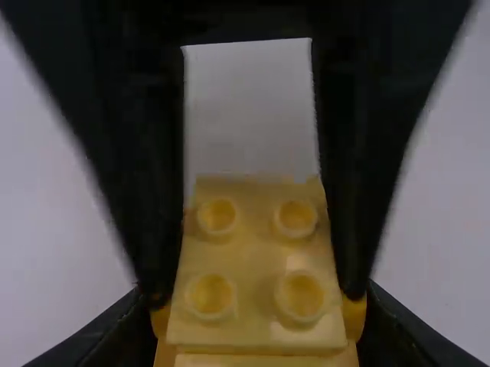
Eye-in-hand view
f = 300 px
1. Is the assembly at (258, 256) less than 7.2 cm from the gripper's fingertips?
Yes
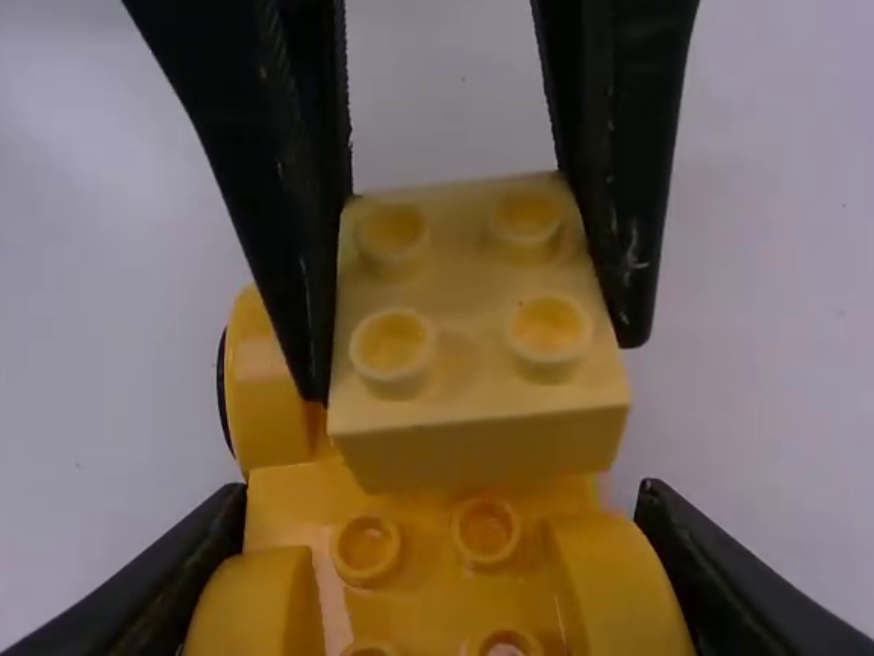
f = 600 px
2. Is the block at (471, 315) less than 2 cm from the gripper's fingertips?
No
